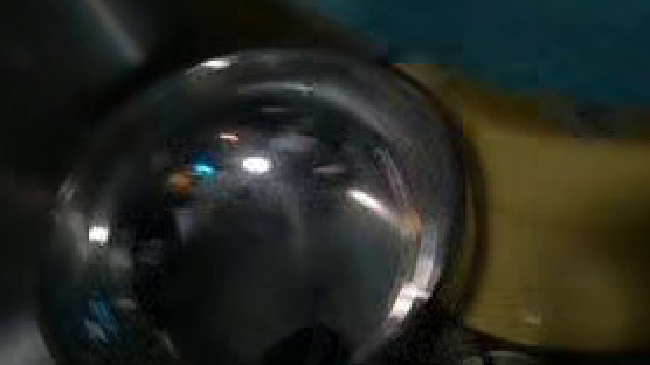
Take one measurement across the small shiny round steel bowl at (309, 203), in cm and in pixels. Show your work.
Actual size ~ 15.4 cm
Endpoints: (41, 283), (458, 159)
Apparent size = sqrt((458 - 41)**2 + (283 - 159)**2) = 435 px
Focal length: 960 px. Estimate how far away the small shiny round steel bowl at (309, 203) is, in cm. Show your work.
Distance from the camera = focal length * actual size / apparent size = 960 * 15.4 / 435 = 34.0 cm
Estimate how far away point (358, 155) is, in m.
0.35
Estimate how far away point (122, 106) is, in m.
0.37
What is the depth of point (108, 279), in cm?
34.6
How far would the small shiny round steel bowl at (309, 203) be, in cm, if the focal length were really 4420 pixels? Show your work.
Distance from the camera = focal length * actual size / apparent size = 4420 * 15.4 / 435 = 156.5 cm
